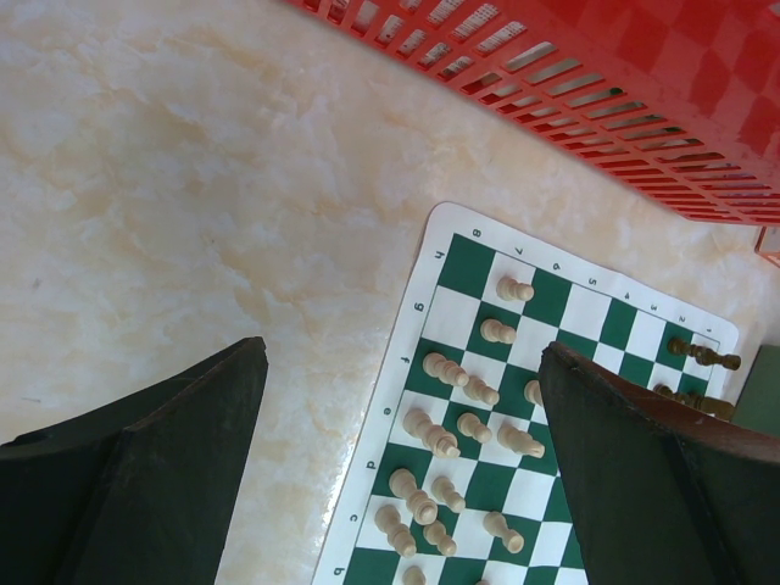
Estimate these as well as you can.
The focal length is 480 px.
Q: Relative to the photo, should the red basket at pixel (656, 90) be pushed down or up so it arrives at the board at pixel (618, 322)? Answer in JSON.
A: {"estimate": "down"}
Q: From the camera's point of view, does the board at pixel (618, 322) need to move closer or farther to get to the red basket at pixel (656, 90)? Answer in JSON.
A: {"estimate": "closer"}
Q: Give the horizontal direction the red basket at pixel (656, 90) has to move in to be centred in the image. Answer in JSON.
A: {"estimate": "left"}
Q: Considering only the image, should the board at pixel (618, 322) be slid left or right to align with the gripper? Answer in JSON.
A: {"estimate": "left"}
